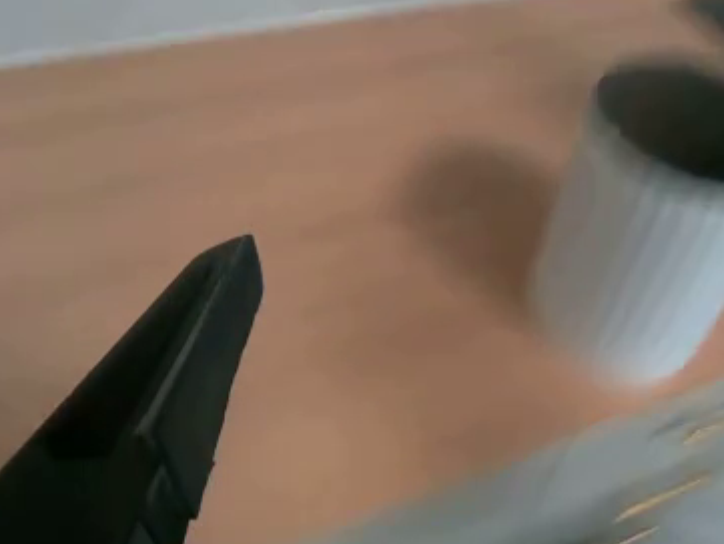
Estimate how far from the lens the holder near <660, 217> is. Measure in centimeters. Reply in plain English.
=> The depth of the holder near <660, 217> is 36.0 centimeters.
Estimate how far from the lens the surface at <359, 117> is. Measure in centimeters. Reply in plain English.
=> The depth of the surface at <359, 117> is 69.0 centimeters.
Estimate how far from the lens the surface at <321, 392> is. Measure in centimeters. Reply in plain English.
=> The depth of the surface at <321, 392> is 49.1 centimeters.
Estimate how far from the lens the surface at <510, 494> is. Measure in centimeters. Reply in plain English.
=> The depth of the surface at <510, 494> is 57.8 centimeters.
Estimate how far from the lens the surface at <442, 490> is. Measure in centimeters. Reply in plain English.
=> The depth of the surface at <442, 490> is 44.5 centimeters.
Estimate how far from the lens the surface at <271, 5> is. Measure in centimeters. Reply in plain English.
=> The depth of the surface at <271, 5> is 79.1 centimeters.
Q: distance between the surface at <510, 494> and the holder near <660, 217>? Measure in centimeters. Reply in plain English.
=> The vector from the surface at <510, 494> to the holder near <660, 217> has a length of 32.5 centimeters.
